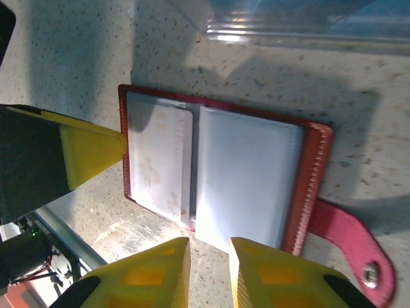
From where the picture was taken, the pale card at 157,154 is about 19 centimetres away.
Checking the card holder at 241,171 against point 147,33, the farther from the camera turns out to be point 147,33.
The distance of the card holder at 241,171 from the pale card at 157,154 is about 7 centimetres.
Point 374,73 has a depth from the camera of 10 centimetres.
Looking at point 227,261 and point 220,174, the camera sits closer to point 220,174.
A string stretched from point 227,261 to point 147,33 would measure 17 centimetres.
